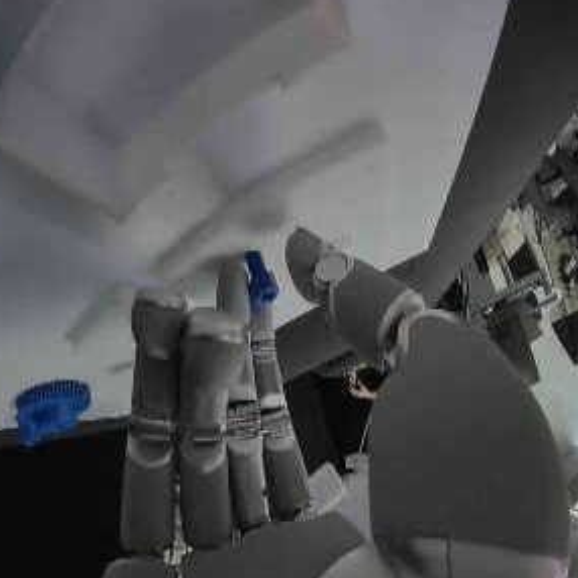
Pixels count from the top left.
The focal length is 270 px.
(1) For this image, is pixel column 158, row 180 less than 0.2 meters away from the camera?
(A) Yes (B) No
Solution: (A) Yes
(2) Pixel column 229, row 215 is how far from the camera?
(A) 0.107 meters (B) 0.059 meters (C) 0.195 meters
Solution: (A) 0.107 meters
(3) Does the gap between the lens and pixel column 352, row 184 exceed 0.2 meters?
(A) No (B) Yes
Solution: (A) No
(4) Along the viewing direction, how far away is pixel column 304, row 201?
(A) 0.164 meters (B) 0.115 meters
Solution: (B) 0.115 meters
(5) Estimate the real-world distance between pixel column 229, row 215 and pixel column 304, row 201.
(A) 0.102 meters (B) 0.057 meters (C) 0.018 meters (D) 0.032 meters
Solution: (D) 0.032 meters
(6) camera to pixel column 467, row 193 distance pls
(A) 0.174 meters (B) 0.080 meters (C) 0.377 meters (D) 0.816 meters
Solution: (A) 0.174 meters
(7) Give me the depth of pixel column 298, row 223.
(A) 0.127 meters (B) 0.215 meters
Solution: (A) 0.127 meters
